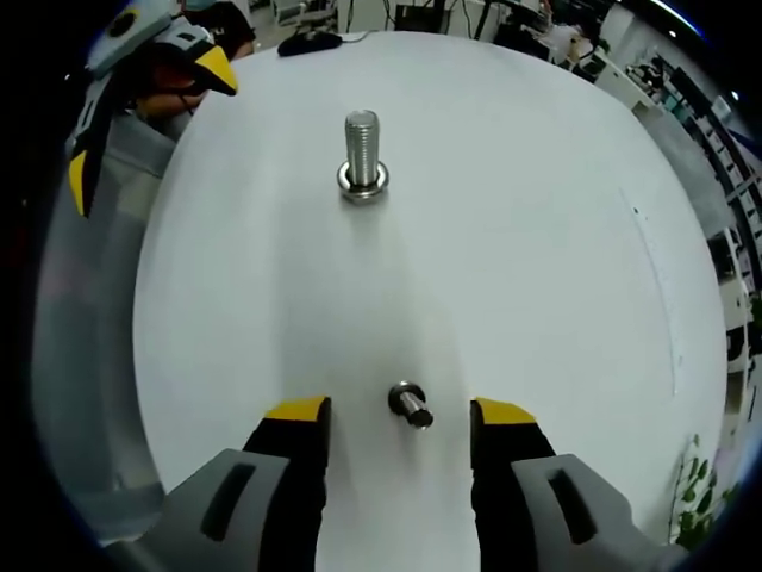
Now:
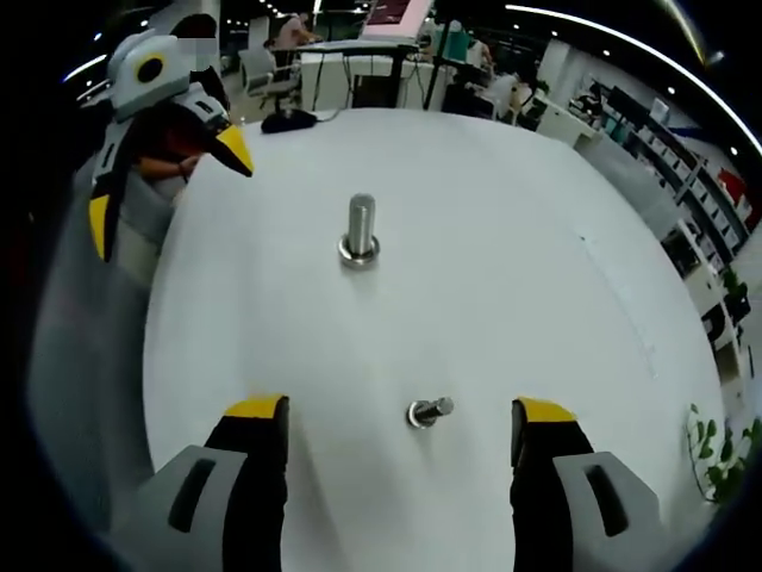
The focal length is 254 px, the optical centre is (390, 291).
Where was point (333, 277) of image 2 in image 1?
[332, 213]
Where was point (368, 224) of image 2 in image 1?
[372, 148]
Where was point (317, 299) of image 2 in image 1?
[308, 239]
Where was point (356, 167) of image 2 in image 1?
[380, 87]
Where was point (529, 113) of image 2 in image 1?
[586, 68]
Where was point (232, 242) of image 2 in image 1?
[227, 174]
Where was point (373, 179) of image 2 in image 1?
[398, 100]
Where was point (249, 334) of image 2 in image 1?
[230, 279]
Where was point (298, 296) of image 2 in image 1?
[287, 234]
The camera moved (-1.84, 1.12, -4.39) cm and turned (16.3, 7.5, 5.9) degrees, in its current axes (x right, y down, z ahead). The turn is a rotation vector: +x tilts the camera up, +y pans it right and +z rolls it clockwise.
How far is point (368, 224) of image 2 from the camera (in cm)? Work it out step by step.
In image 1: (372, 148)
Lens distortion: too large to triangulate
Depth by eye ≈ 18.6 cm
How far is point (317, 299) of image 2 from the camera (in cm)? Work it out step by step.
In image 1: (308, 239)
Lens distortion: small
Corrected for the turn = (308, 239) rotated by (-16.3, -7.5, -5.9) degrees = (269, 322)
Parallax in x = 269 - 317 = -48 px
Pixels from centre = 269 - 390 = -121 px
Depth = (focal length * move right - pixels from centre * move ahead) / parallax = (254 * (-1.84) - (-121) * (-4.39)) / (-48) = (-467.36 - 531.19) / (-48) = -998.55 / (-48) = 20.8 cm
